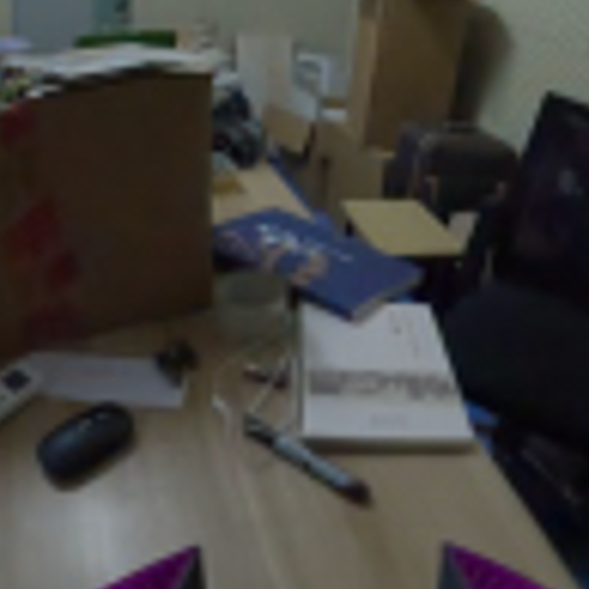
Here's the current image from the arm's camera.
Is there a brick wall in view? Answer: nope
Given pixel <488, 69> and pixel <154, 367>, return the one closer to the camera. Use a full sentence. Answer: Measured from the camera, the closer of pixel <488, 69> and pixel <154, 367> is pixel <154, 367>.
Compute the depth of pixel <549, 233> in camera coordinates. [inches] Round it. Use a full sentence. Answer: Pixel <549, 233> is at a depth of 51 in.
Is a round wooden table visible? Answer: nope
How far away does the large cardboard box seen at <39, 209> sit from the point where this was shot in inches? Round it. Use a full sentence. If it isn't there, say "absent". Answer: From where the picture was taken, the large cardboard box seen at <39, 209> is about 21 in away.
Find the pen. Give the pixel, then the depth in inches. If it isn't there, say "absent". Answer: <300, 464>, 18 in
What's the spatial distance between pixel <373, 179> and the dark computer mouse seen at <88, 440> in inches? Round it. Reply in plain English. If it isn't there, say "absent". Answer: Straight-line distance, pixel <373, 179> to the dark computer mouse seen at <88, 440>: 75 in.
